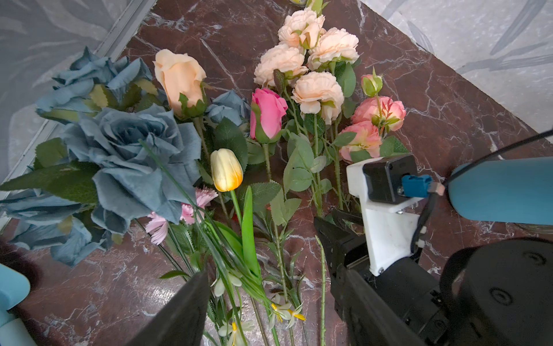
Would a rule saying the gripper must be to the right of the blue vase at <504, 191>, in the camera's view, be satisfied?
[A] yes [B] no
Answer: [B]
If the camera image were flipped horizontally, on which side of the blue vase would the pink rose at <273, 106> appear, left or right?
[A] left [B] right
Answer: [B]
